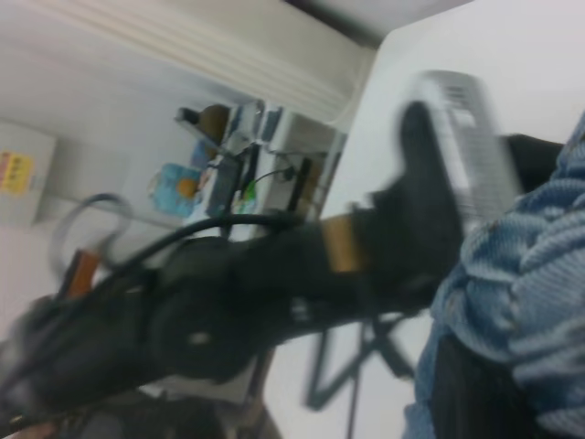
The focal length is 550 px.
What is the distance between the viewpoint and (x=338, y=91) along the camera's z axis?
0.938m

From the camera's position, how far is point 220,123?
2046mm

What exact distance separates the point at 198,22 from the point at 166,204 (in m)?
1.417

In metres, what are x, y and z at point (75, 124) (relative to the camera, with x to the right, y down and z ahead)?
(-0.792, -0.371, 2.094)

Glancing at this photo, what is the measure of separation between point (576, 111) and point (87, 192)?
2015 millimetres

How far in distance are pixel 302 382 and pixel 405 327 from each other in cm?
22.5

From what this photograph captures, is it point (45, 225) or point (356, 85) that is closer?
point (356, 85)

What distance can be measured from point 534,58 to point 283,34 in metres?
0.485

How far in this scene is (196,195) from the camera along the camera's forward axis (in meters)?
2.177

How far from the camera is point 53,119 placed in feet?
6.776

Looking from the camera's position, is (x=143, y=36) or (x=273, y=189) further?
(x=273, y=189)

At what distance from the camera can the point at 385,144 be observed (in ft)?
2.260

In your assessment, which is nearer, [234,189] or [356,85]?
[356,85]

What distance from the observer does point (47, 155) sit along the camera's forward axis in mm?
2072

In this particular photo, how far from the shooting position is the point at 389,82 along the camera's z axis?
71.9 cm

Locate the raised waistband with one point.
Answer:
(520, 303)

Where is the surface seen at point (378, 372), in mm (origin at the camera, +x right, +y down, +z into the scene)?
(91, 149, 559)

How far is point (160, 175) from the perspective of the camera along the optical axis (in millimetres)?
2180
